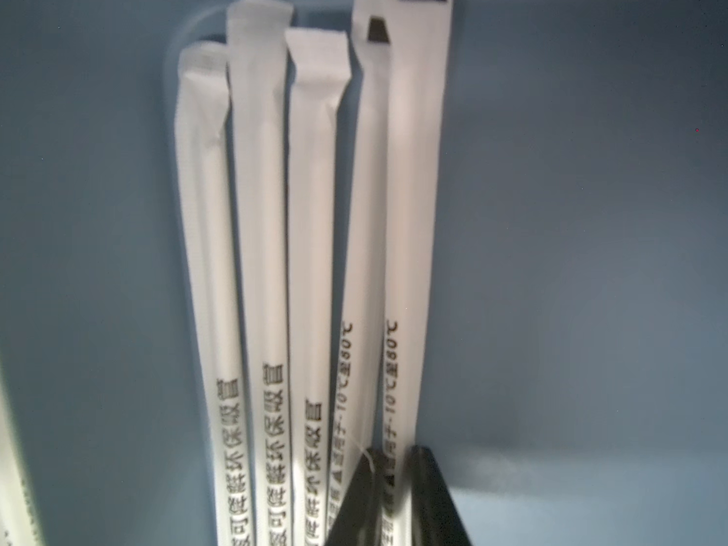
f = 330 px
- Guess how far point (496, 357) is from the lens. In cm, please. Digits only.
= 8.9
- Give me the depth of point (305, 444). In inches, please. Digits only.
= 3.8
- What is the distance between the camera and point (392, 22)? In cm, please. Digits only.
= 7.1
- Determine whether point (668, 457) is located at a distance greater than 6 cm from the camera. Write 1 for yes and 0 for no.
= 1
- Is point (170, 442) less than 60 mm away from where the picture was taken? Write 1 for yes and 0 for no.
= 0
